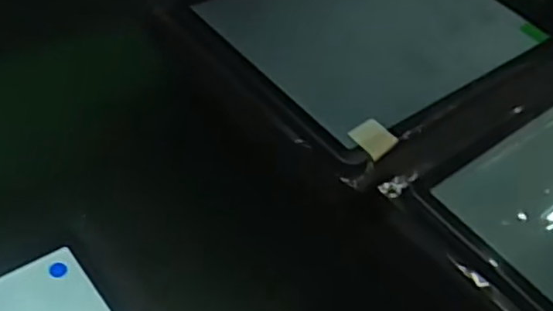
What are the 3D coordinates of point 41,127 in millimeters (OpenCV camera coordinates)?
(-217, -26, 556)

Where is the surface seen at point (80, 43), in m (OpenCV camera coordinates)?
(-0.186, -0.106, 0.574)

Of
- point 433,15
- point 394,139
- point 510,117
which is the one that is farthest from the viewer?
point 433,15

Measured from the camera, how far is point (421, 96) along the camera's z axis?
1.297 feet

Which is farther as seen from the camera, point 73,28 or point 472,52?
point 73,28

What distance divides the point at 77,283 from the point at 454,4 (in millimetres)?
344

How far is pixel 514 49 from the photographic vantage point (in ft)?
1.46

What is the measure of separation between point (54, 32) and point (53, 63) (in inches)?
1.22

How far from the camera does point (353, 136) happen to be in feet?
1.15

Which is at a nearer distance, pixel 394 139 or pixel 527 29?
pixel 394 139

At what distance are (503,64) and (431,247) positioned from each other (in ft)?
0.54

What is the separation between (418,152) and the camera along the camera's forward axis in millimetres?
361

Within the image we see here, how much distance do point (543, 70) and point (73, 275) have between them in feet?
1.12

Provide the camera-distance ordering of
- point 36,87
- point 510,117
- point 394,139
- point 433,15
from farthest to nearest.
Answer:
1. point 36,87
2. point 433,15
3. point 510,117
4. point 394,139

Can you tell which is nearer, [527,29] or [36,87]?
[527,29]

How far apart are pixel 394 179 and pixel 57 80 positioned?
359mm

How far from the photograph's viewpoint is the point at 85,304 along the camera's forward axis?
321mm

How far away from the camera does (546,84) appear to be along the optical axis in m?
0.44

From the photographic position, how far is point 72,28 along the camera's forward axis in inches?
22.86

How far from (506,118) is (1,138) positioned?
1.370 feet

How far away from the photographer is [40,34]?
57.2 centimetres

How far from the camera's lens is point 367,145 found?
1.148ft

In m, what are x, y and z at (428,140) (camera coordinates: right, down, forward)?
(0.087, -0.009, 0.367)
